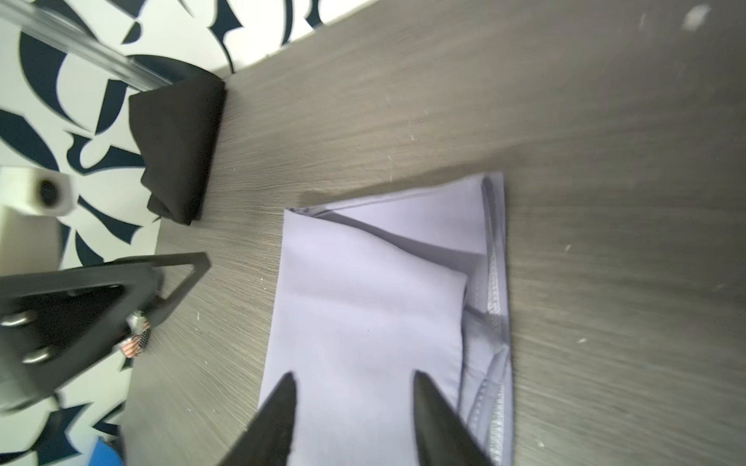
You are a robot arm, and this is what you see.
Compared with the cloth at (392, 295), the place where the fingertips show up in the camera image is lower.
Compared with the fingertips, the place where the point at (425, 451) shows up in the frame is lower.
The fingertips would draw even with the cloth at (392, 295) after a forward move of 90 millimeters.
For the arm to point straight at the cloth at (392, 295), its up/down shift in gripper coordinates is 35 millimeters down.
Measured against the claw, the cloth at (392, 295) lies right.
